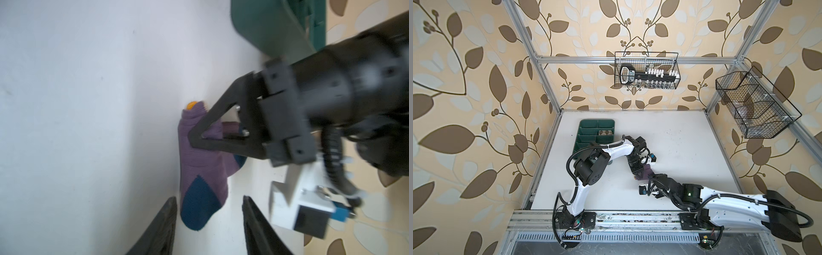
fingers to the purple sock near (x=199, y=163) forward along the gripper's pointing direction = 5.6cm.
